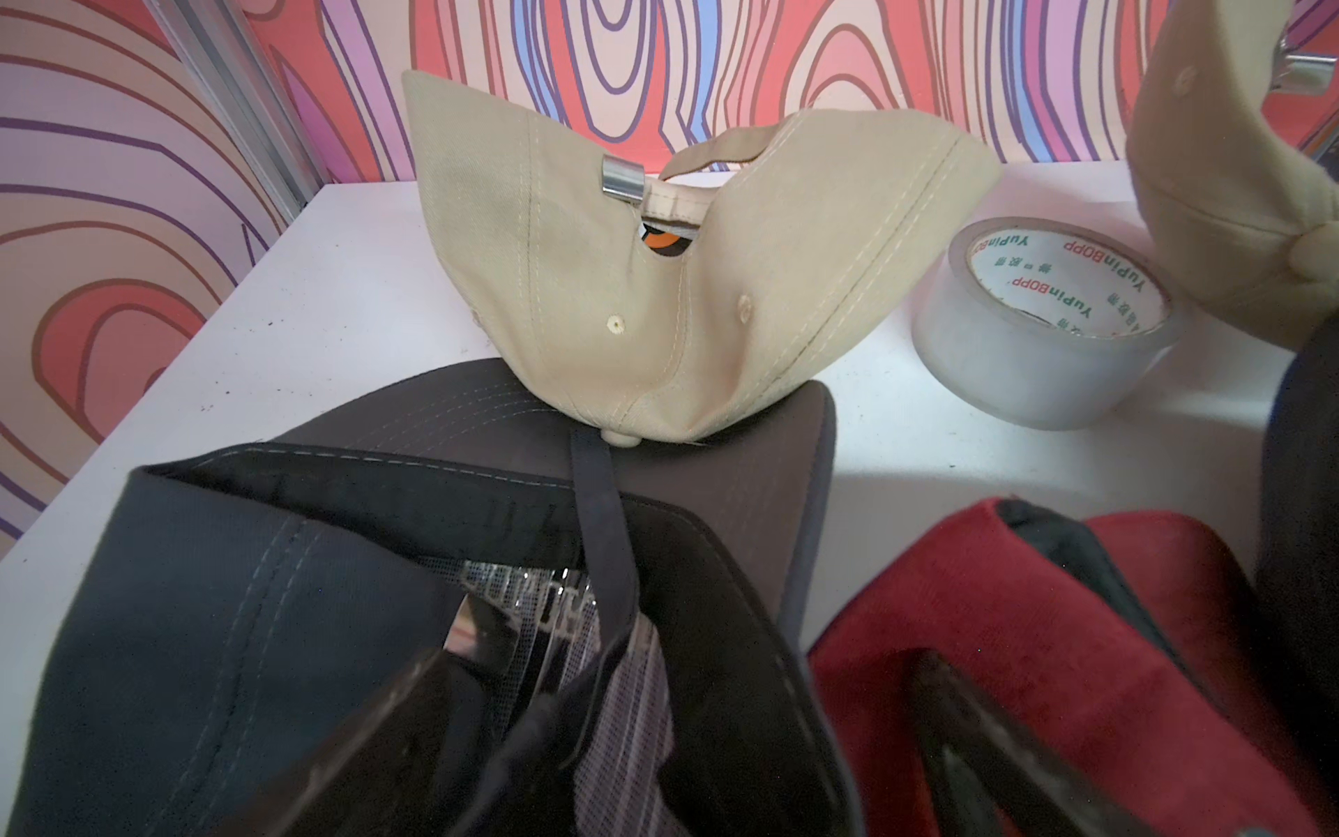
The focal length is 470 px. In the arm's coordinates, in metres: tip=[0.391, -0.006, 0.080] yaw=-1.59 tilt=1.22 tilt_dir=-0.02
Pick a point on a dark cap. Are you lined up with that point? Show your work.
Dark cap: at (217, 615)
Where the gripper would land if it went straight down: (671, 749)
Gap right in the picture ~ -0.102 m
Gap up in the picture ~ 0.012 m
Picture right, in the arm's axes = (cos(yaw), sin(yaw)) = (cos(-1.59), sin(-1.59)) = (-0.019, -1.000)
Picture up, in the arm's axes = (-sin(yaw), cos(yaw)) = (1.000, -0.019)
Move = gap right * picture right + gap up * picture up = -0.102 * (-0.019, -1.000) + 0.012 * (1.000, -0.019) = (0.014, 0.102) m
Goal = tip + move = (0.391, -0.006) + (0.014, 0.102) = (0.405, 0.096) m
Length of the move = sqrt(0.014**2 + 0.102**2) = 0.103 m
Lined up (within 0.02 m)? 0.103 >= 0.02, so no
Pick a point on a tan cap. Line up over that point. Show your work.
Tan cap: at (653, 291)
Where the gripper would land if it went straight down: (671, 749)
Gap right in the picture ~ -0.008 m
Gap up in the picture ~ 0.153 m
Picture right, in the arm's axes = (cos(yaw), sin(yaw)) = (cos(-1.59), sin(-1.59)) = (-0.019, -1.000)
Picture up, in the arm's axes = (-sin(yaw), cos(yaw)) = (1.000, -0.019)
Move = gap right * picture right + gap up * picture up = -0.008 * (-0.019, -1.000) + 0.153 * (1.000, -0.019) = (0.153, 0.005) m
Goal = tip + move = (0.391, -0.006) + (0.153, 0.005) = (0.544, -0.001) m
Length of the move = sqrt(0.153**2 + 0.005**2) = 0.153 m
Lined up before the move (within 0.02 m)? 0.153 >= 0.02, so no
